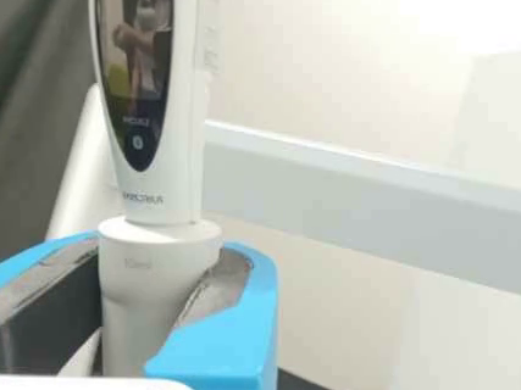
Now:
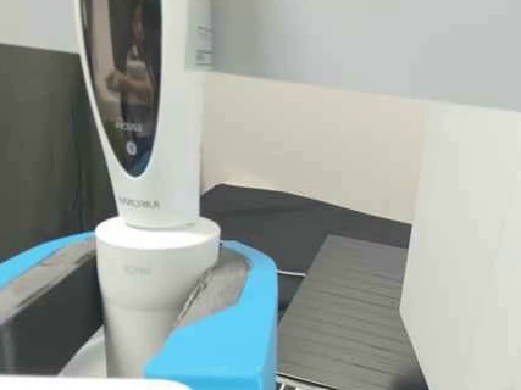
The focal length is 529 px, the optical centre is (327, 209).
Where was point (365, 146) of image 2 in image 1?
[326, 318]
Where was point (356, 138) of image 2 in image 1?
[319, 309]
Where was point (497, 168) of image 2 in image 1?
[469, 336]
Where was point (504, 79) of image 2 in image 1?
[501, 267]
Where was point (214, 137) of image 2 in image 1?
hidden
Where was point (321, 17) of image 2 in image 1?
[398, 218]
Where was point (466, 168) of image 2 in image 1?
[442, 335]
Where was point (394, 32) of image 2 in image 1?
[440, 233]
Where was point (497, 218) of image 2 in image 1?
[468, 375]
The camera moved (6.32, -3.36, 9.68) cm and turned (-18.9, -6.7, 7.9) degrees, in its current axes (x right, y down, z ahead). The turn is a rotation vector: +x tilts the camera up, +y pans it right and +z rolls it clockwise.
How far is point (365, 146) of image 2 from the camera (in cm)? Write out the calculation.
Match in image 1: (326, 318)
Lens distortion: small
With the camera's turn undone = (326, 318) rotated by (18.9, 6.7, -7.9) degrees = (391, 137)
Parallax in x = 391 - 365 = 26 px
Pixels from centre = 391 - 327 = 64 px
Depth = (focal length · move right - pixels from centre · move ahead) / parallax = (529 · 6.32 - 64 · 9.68) / 26 = (3343.28 - 619.52) / 26 = 2723.76 / 26 = 104.8 cm
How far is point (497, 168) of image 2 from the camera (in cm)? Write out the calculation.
Match in image 1: (469, 336)
Lens distortion: small
With the camera's turn undone = (469, 336) rotated by (18.9, 6.7, -7.9) degrees = (539, 135)
Parallax in x = 539 - 497 = 42 px
Pixels from centre = 539 - 327 = 212 px
Depth = (focal length · move right - pixels from centre · move ahead) / parallax = (529 · 6.32 - 212 · 9.68) / 42 = (3343.28 - 2052.16) / 42 = 1291.12 / 42 = 30.7 cm
